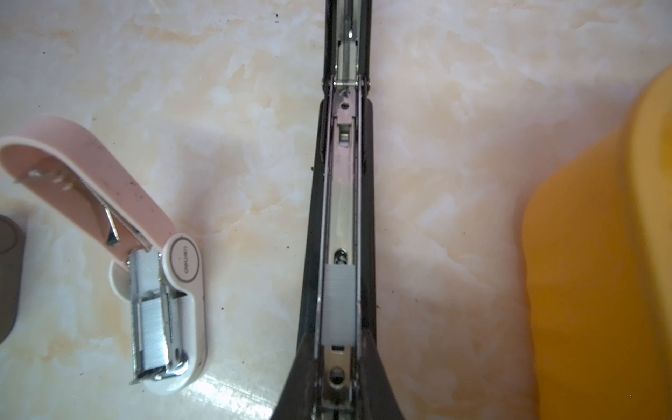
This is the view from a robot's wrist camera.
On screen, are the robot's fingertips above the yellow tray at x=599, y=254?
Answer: No.
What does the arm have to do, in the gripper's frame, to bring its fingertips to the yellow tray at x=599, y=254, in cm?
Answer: 8cm right, 5cm up and 1cm back in the hand's frame.
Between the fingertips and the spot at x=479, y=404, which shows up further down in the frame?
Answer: In the frame, the spot at x=479, y=404 appears further down.
